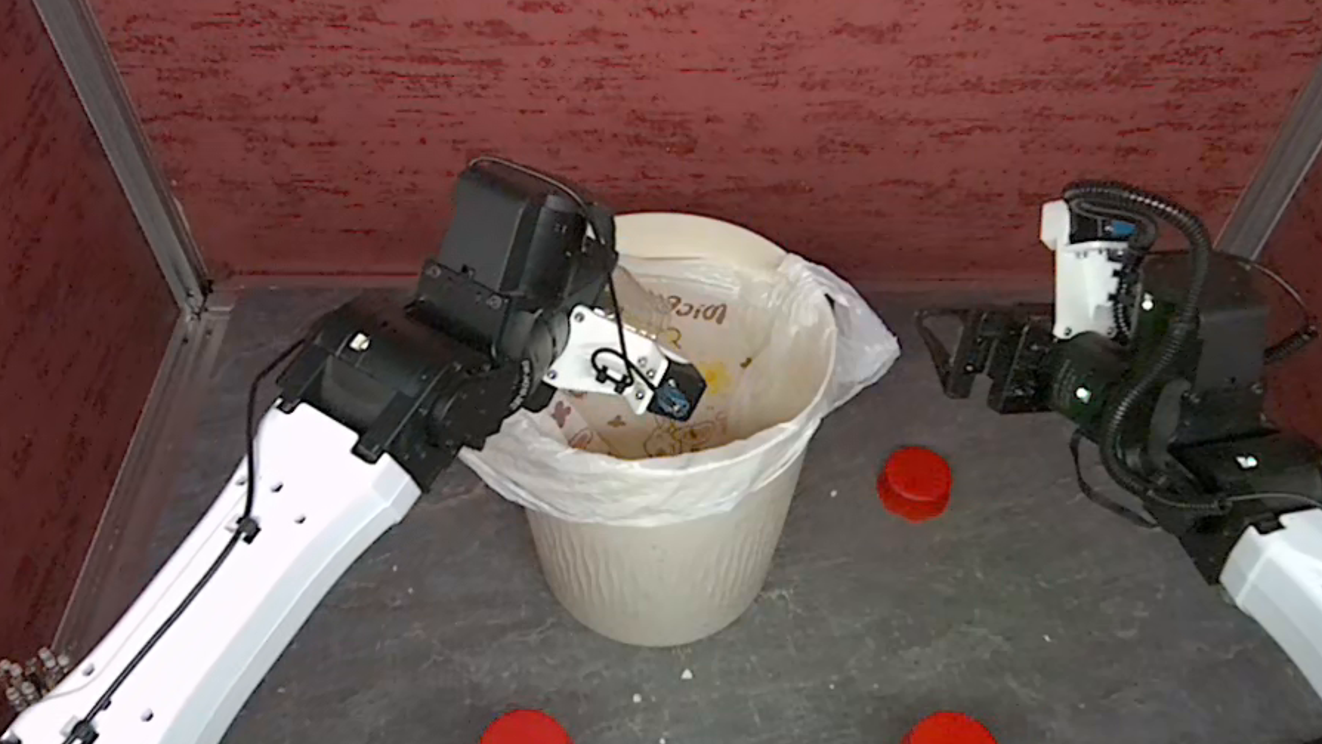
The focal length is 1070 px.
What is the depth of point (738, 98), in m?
1.065
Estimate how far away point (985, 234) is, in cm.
121.0
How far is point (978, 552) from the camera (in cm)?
103.0
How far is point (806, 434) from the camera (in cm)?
75.7
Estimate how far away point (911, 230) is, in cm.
119.6
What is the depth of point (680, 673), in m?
0.938
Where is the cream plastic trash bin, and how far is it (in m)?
(685, 582), 0.849 m
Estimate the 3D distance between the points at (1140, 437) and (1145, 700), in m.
0.442
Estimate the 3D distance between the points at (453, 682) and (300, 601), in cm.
50.2
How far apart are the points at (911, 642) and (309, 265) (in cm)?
79.6
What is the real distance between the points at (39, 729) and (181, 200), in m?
0.884
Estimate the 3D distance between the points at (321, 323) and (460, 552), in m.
0.560
